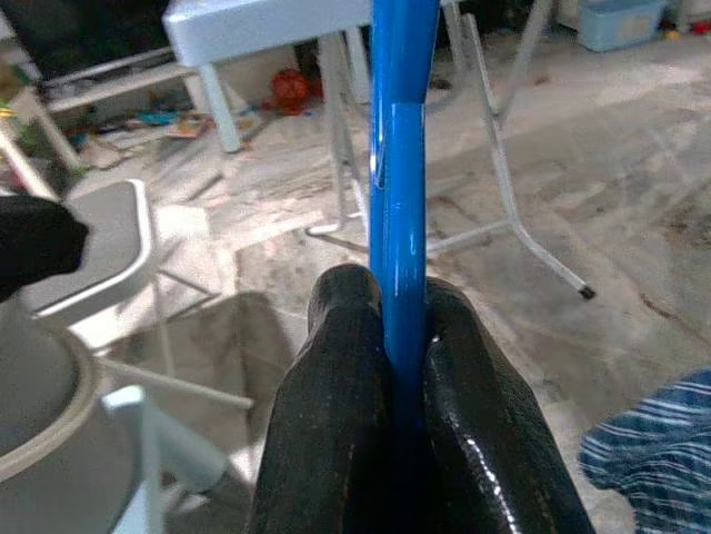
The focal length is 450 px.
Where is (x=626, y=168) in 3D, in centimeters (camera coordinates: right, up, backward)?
(77.5, 28.1, -130.9)

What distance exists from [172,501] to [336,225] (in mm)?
794

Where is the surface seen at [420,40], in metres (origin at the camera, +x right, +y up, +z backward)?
(0.010, 0.036, -0.072)

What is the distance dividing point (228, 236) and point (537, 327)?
940mm

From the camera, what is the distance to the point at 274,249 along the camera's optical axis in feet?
4.350

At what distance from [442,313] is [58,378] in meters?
0.561

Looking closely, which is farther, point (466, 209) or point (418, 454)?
point (466, 209)

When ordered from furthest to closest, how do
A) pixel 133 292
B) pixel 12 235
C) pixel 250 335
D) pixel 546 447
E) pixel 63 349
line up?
pixel 250 335 → pixel 133 292 → pixel 63 349 → pixel 12 235 → pixel 546 447

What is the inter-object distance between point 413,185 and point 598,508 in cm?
82.9

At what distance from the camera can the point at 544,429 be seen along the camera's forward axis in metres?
0.063

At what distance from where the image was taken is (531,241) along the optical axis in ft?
3.336

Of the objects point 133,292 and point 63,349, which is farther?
point 133,292

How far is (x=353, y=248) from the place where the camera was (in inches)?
49.62

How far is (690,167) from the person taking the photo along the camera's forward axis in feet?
4.151

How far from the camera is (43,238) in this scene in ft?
1.415

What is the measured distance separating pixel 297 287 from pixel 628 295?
0.773 metres

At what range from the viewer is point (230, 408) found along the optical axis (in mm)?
940

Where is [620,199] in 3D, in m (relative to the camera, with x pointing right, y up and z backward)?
(0.702, 0.176, -1.211)

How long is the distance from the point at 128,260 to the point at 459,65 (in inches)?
28.99

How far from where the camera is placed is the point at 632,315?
3.062 ft

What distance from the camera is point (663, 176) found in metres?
1.254

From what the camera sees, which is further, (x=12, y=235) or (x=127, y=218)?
(x=127, y=218)

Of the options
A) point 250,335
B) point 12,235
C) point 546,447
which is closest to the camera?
point 546,447
